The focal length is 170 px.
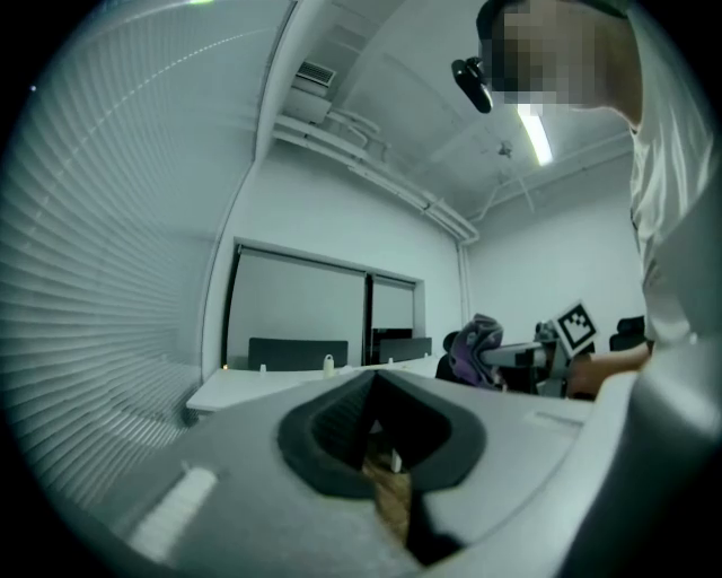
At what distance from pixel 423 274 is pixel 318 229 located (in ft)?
5.057

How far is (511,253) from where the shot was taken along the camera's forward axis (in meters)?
2.460

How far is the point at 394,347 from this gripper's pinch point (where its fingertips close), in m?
1.805

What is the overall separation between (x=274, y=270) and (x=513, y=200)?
13.256ft

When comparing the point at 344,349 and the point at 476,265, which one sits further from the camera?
the point at 476,265

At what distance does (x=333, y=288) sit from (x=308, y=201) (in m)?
0.938

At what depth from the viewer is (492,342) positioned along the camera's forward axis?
0.236 m

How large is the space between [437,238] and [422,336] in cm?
165.6

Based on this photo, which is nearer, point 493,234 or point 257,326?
point 257,326

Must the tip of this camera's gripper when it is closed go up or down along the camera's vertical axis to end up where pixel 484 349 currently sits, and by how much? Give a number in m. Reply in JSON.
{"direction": "down", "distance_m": 0.049}

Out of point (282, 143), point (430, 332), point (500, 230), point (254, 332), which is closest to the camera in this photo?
point (254, 332)

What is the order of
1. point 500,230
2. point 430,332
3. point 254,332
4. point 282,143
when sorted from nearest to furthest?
point 254,332 < point 282,143 < point 430,332 < point 500,230

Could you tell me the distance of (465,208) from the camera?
301.4cm

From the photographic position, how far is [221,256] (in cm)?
98.4

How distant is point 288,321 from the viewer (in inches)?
57.46

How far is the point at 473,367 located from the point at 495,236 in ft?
11.602

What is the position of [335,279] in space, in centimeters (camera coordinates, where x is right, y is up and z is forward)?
(-34.1, 9.1, 178.3)

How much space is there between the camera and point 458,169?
88.88 inches

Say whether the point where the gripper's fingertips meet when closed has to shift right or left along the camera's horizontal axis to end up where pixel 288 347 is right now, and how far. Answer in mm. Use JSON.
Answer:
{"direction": "left", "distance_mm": 645}

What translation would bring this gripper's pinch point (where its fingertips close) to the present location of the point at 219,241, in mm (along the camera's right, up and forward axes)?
(-1009, 371, 804)

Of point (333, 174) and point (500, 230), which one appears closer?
point (333, 174)

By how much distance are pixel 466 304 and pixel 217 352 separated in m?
3.537

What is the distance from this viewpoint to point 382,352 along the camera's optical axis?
1705mm

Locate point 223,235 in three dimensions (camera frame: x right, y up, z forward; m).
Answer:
(-0.990, 0.363, 0.941)

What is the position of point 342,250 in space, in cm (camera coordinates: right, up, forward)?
(-26.0, 38.9, 170.9)

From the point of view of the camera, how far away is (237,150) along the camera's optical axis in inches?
28.47

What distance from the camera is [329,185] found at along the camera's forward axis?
1.742 meters
